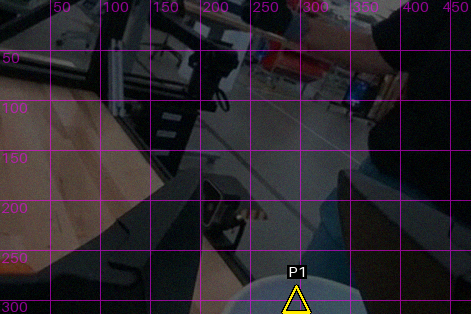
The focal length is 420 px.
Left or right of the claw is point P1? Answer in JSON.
{"estimate": "right"}
